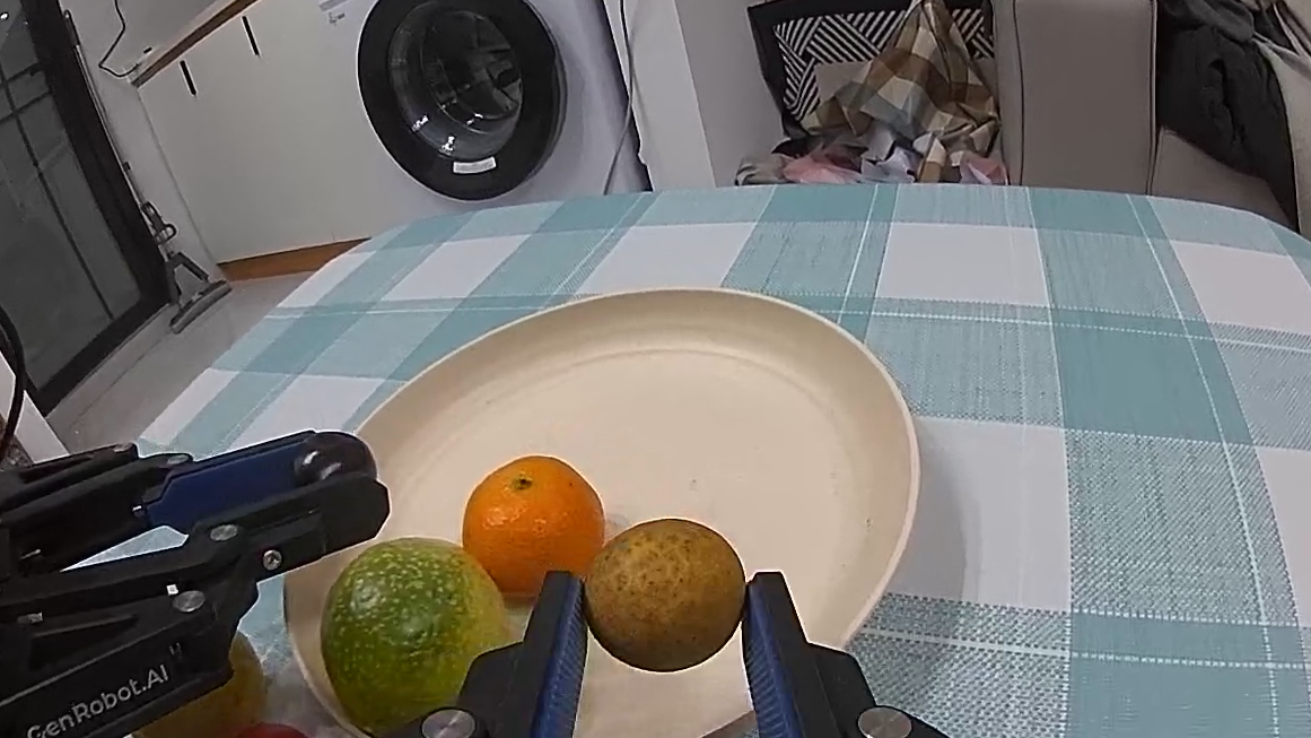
Input: If detections are sorted by top-left-origin y in descending order, which comes first, the yellow fruit at x=192, y=734 or the speckled brown fruit at x=663, y=591?
Output: the yellow fruit
Input: In a horizontally flipped copy of this photo, which side would the yellow fruit at x=192, y=734 be on compared with the speckled brown fruit at x=663, y=591, left or right?
Output: right
Input: To get the speckled brown fruit at x=663, y=591 sliding away from the yellow fruit at x=192, y=734, which side of it do I hit, right or left, camera view?
Output: left
Input: If this picture were rotated 90 degrees counterclockwise, which of the yellow fruit at x=192, y=734 or the speckled brown fruit at x=663, y=591 would be further left?
Output: the speckled brown fruit
